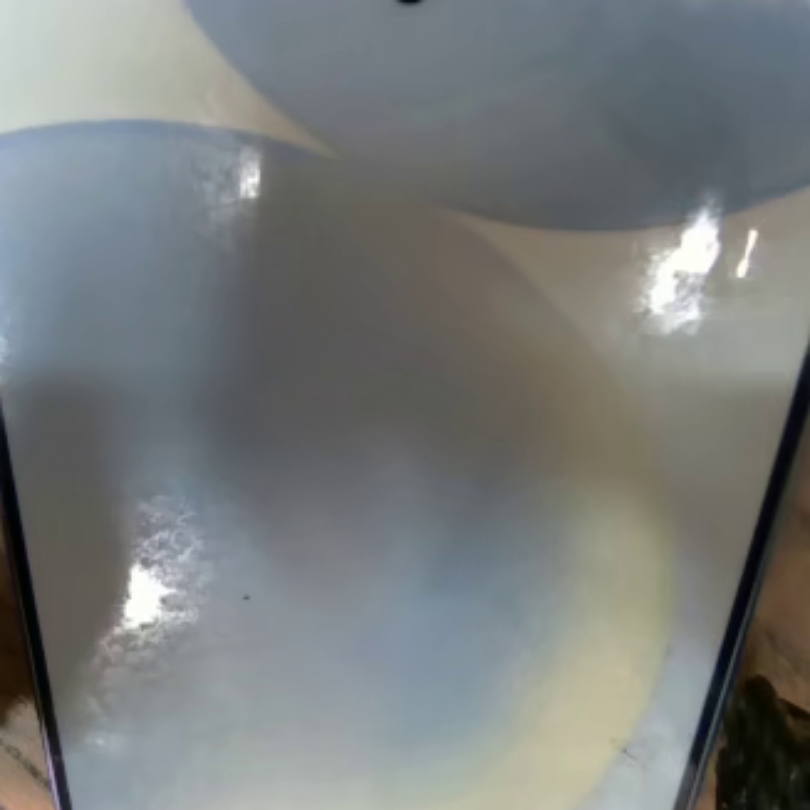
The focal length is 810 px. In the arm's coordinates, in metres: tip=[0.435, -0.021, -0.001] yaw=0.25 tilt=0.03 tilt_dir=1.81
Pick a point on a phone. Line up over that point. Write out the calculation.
Phone: pixel (407, 256)
Where the gripper would land: (343, 731)
Gap right in the picture: about 0.005 m
Gap up in the picture: about 0.056 m
Picture right, in the arm's axes = (cos(yaw), sin(yaw)) = (cos(0.25), sin(0.25)) = (0.969, 0.247)
Picture up, in the arm's axes = (-sin(yaw), cos(yaw)) = (-0.247, 0.969)
Move = gap right * picture right + gap up * picture up = 0.005 * (0.969, 0.247) + 0.056 * (-0.247, 0.969) = (-0.009, 0.055) m
Target = tip + move = (0.435, -0.021) + (-0.009, 0.055) = (0.426, 0.034) m
Length of the move = sqrt((-0.009)^2 + 0.055^2) = 0.056 m
Already lined up (within 0.02 m)? 0.056 >= 0.02, so no
